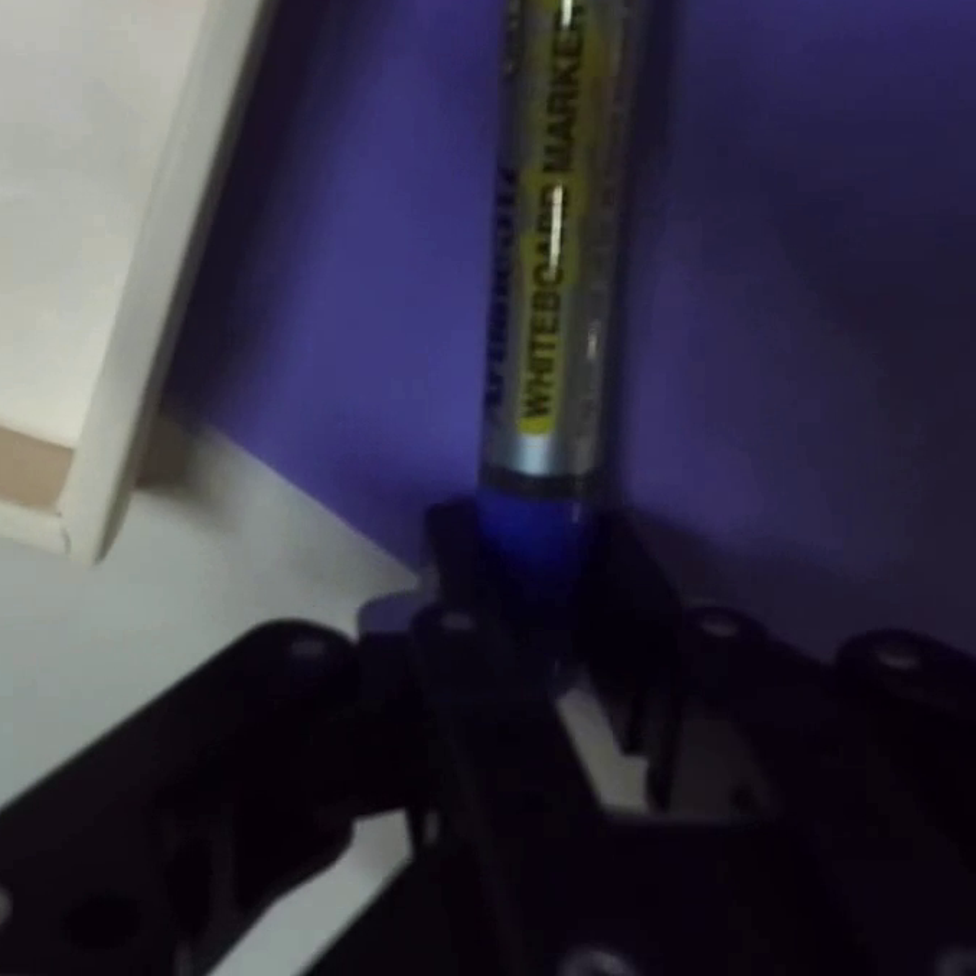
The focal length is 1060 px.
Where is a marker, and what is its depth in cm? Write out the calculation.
Pixel: (570, 180)
Opposite edges: (495, 261), (614, 274)
Span in the image = √((614 − 495)² + (274 − 261)²) = 120 px
Real span ≈ 1.6 cm
Distance = focal length × real span / span in the image = 1060 × 1.6 / 120 = 14.1 cm
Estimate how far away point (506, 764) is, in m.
0.09
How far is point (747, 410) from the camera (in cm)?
16.7
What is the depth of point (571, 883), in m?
0.08
